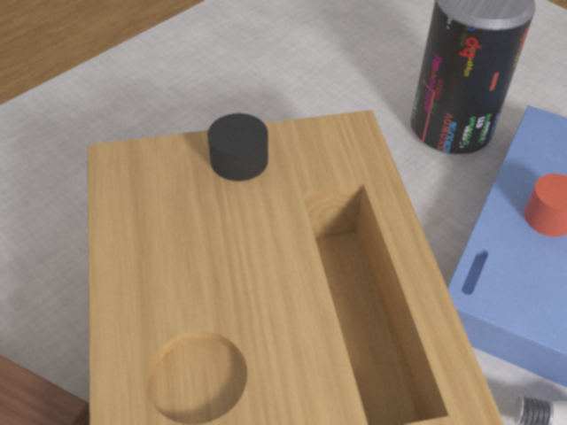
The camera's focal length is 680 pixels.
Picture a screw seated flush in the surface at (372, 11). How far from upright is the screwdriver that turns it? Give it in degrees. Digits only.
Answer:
0
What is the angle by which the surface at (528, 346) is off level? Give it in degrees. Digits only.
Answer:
90
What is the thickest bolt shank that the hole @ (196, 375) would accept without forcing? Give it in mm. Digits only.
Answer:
48
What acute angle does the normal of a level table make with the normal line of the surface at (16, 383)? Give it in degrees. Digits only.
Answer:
0
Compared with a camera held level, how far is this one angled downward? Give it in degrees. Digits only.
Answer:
50
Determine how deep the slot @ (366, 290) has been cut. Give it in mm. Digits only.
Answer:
47
